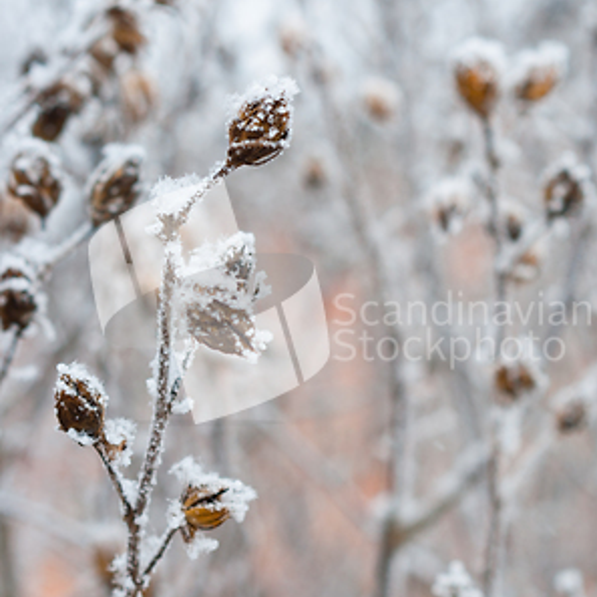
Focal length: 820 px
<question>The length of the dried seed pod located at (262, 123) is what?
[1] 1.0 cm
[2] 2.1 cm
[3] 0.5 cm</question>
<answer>[2]</answer>
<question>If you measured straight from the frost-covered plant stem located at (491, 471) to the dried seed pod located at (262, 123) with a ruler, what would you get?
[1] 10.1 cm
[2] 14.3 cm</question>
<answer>[2]</answer>
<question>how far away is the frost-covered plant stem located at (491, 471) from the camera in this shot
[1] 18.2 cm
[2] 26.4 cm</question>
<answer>[2]</answer>
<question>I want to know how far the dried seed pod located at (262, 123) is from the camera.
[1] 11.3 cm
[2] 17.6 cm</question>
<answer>[2]</answer>
